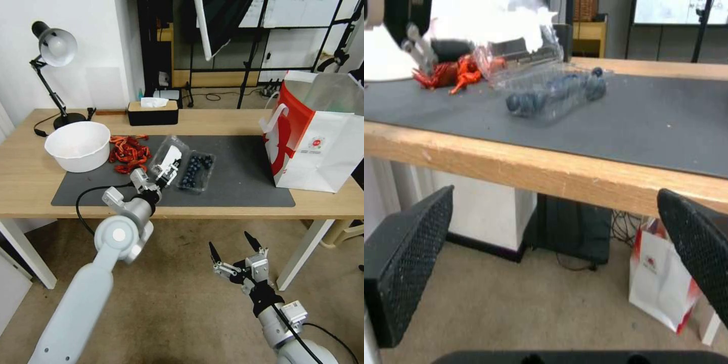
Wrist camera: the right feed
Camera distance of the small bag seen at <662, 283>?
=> It's roughly 950 millimeters from the lens.
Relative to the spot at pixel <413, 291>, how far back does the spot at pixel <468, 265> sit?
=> Estimated 1107 millimeters.
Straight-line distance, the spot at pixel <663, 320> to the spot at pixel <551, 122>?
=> Just about 939 millimeters.
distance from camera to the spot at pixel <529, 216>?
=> Roughly 1333 millimeters from the viewpoint.
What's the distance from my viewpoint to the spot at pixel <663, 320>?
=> Estimated at 989 millimeters.
